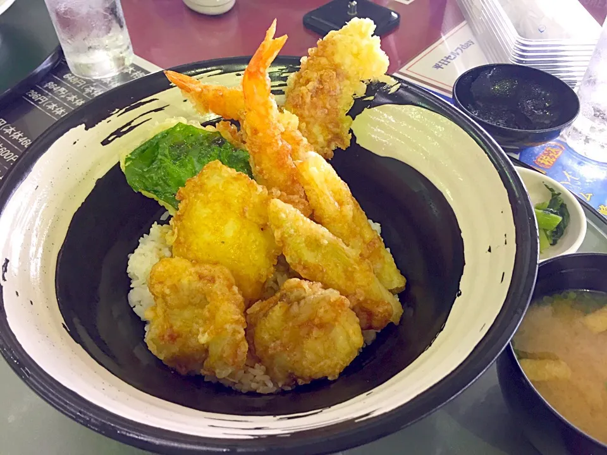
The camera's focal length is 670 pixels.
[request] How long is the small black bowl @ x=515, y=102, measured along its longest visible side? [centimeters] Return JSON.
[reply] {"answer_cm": 9.5}
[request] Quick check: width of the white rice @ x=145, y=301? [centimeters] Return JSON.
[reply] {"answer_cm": 13.0}
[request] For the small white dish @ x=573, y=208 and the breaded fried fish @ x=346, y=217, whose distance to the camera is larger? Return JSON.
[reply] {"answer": "small white dish"}
